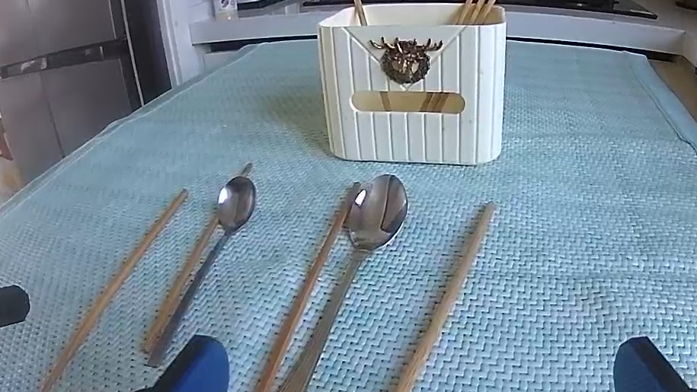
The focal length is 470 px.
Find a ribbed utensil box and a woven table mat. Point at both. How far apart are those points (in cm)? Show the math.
Ribbed utensil box: at (414, 100), depth ~ 38.4 cm
Woven table mat: at (580, 282), depth ~ 27.3 cm
Gap in the image plane ~ 16.9 cm
Depth gap = 38.4 - 27.3 = 11.1 cm
Distance = sqrt(gap in the image plane**2 + depth gap**2) = sqrt(16.9**2 + 11.1**2) = 20.2 cm
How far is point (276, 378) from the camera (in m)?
0.219
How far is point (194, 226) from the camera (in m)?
0.342
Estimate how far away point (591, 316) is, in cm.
25.0
